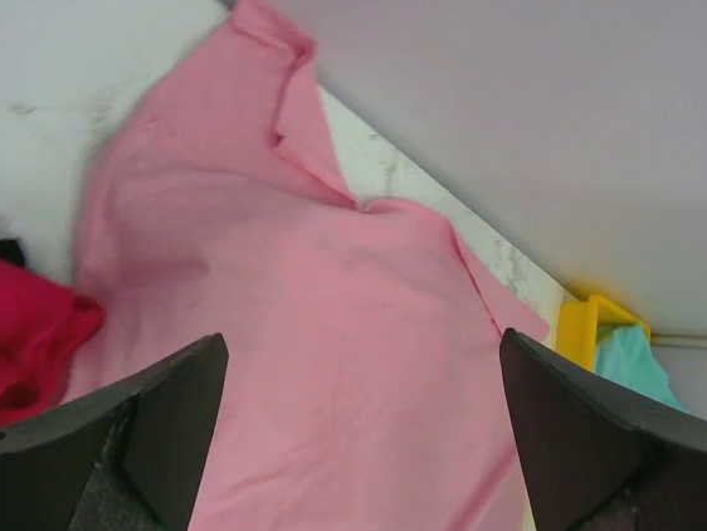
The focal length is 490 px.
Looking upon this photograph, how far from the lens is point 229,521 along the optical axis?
389 millimetres

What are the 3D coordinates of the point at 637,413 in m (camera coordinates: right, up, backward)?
(0.049, -0.026, -0.083)

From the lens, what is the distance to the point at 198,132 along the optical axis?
0.389m

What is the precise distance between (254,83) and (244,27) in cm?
4.4

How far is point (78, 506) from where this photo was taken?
74mm

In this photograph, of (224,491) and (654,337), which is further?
(654,337)

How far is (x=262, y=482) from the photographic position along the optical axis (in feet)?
1.346

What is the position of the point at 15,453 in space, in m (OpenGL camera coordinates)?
(-0.044, -0.024, -0.063)

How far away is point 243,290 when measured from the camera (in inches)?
16.05

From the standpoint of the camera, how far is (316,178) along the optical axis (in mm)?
463

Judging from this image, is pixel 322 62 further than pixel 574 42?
Yes

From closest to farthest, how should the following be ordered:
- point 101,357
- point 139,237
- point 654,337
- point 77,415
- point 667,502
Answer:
point 667,502, point 77,415, point 101,357, point 139,237, point 654,337

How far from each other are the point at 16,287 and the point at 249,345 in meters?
0.179

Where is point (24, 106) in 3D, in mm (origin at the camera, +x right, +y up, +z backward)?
(-206, 99, -314)

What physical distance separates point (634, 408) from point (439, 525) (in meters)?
0.549

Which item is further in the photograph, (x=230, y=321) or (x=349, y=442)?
(x=349, y=442)

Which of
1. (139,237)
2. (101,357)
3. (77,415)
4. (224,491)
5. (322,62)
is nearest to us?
(77,415)

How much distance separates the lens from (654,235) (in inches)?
22.62

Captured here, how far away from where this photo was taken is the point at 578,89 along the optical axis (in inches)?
15.59

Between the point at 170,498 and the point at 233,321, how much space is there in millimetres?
300

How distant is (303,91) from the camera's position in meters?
0.457

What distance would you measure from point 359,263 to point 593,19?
27.8 centimetres

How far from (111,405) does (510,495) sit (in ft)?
2.254
